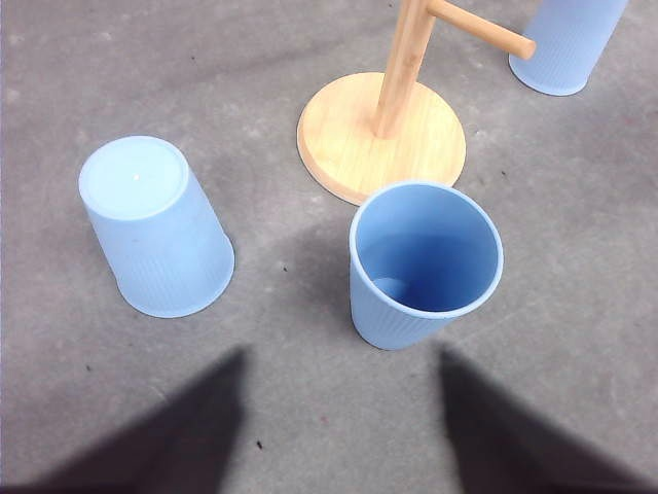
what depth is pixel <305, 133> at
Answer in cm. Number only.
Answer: 40.9
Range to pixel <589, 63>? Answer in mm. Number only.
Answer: 457
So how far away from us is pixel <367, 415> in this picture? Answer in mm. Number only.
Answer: 311
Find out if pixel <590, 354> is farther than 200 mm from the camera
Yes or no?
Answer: Yes.
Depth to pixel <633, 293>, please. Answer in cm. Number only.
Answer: 37.5
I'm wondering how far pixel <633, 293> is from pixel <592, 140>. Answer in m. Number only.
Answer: 0.160
